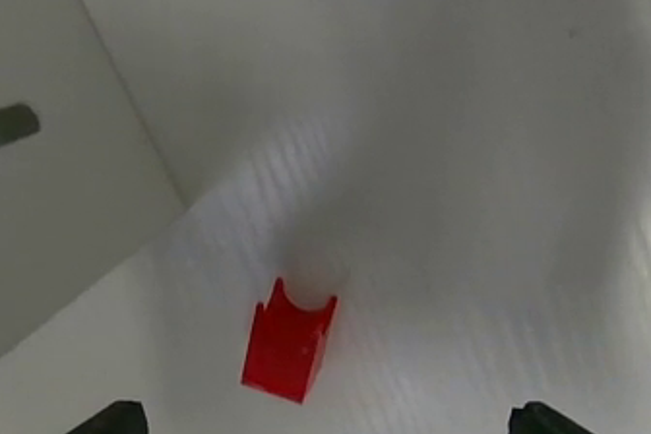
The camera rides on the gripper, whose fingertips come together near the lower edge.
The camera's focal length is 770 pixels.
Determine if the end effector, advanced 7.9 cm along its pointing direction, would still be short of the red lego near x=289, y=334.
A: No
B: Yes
A: No
